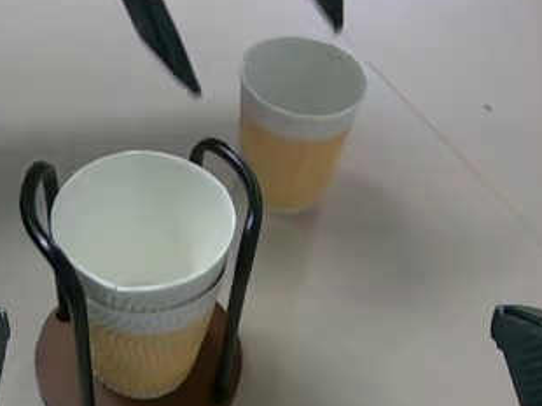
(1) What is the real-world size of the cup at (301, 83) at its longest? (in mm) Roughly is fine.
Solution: About 99 millimeters.
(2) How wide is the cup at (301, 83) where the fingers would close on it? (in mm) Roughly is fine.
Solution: About 58 millimeters across.
